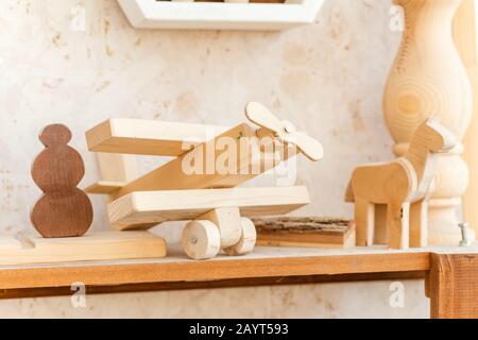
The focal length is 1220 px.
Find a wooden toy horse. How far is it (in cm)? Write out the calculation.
Pixel: (400, 189)
Opposite edges: (365, 244), (440, 124)
Apparent span = √((440 - 365)² + (244 - 124)²) = 142 px
Real span ≈ 13.1 cm
Distance from the camera = focal length × real span / apparent span = 1220 × 13.1 / 142 = 112.5 cm
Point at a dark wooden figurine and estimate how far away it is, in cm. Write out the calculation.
Pixel: (60, 187)
Opposite edges: (54, 124), (64, 236)
Apparent span = √((64 - 54)² + (236 - 124)²) = 112 px
Real span ≈ 10.1 cm
Distance from the camera = focal length × real span / apparent span = 1220 × 10.1 / 112 = 110.0 cm
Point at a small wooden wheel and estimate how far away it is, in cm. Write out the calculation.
Pixel: (201, 239)
Opposite edges: (186, 224), (215, 256)
Apparent span = √((215 - 186)² + (256 - 224)²) = 43 px
Real span ≈ 3.7 cm
Distance from the camera = focal length × real span / apparent span = 1220 × 3.7 / 43 = 105.0 cm
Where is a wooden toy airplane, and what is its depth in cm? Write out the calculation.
Pixel: (201, 180)
Opposite edges: (90, 186), (320, 158)
Apparent span = √((320 - 90)² + (186 - 158)²) = 232 px
Real span ≈ 20.1 cm
Distance from the camera = focal length × real span / apparent span = 1220 × 20.1 / 232 = 105.7 cm
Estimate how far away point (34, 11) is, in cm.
122.7
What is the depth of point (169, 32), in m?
1.268
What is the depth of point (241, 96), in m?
1.290
